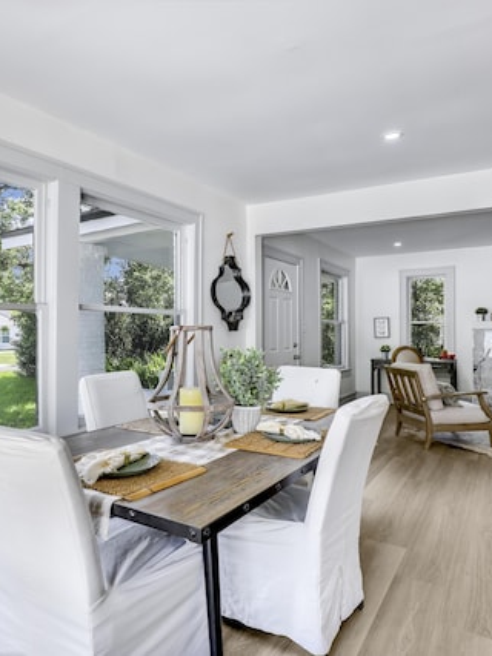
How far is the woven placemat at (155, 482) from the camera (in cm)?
146.5
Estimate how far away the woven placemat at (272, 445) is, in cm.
186.4
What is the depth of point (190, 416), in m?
1.94
